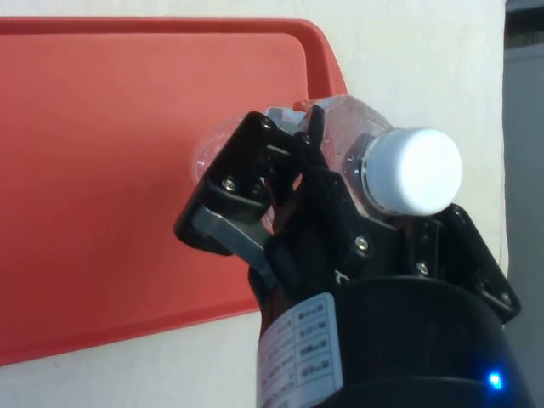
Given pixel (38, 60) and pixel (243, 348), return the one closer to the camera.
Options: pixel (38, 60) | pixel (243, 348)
pixel (38, 60)
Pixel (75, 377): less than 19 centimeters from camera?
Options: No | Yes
No
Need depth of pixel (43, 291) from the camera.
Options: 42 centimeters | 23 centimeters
42 centimeters
